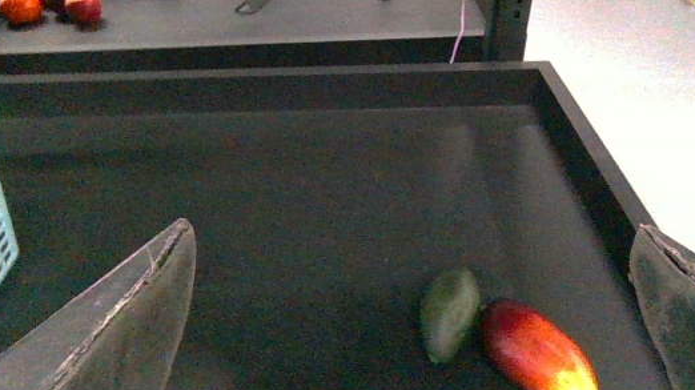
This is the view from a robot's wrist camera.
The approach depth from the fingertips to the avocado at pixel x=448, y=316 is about 26.6 centimeters.
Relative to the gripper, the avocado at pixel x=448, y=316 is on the right.
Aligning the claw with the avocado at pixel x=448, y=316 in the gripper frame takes 6.6 centimeters to the right and 33.9 centimeters down.
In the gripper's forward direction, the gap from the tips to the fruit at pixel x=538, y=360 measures 21.9 centimeters.
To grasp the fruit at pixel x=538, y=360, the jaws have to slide right.
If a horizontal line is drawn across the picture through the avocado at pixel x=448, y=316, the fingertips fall above it.
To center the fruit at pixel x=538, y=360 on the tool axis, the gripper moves 13.9 centimeters to the right and 33.9 centimeters down.
